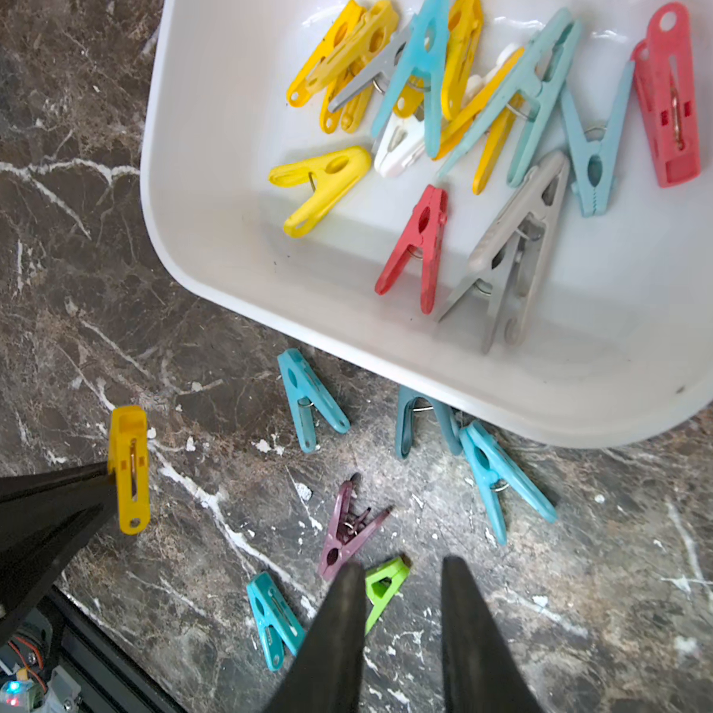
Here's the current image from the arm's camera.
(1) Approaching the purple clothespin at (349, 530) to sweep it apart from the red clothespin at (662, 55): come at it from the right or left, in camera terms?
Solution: right
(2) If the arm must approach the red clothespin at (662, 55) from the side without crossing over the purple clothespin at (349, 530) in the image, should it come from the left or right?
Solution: right
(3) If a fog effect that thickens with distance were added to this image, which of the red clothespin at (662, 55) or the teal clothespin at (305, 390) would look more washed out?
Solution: the teal clothespin
